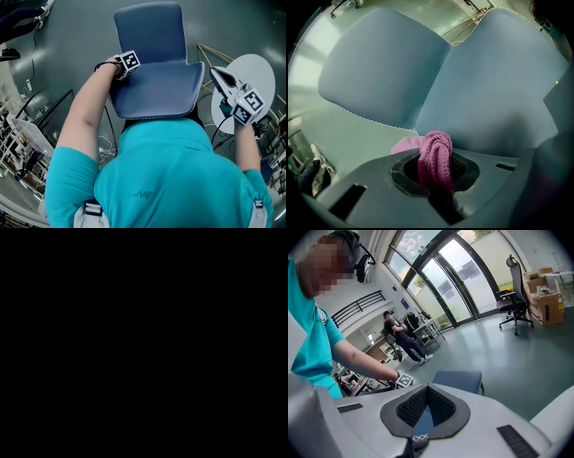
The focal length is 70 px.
How far is the surface at (443, 354) from me, looking through this camera? Tell me briefly. Answer: About 1.69 m.
Which is the more distant of the surface at (381, 320) and the surface at (387, 360)? Tell me briefly. Answer: The surface at (387, 360), I'd say.
Depth to the surface at (412, 302), please. Tell me briefly. Answer: About 2.63 m.
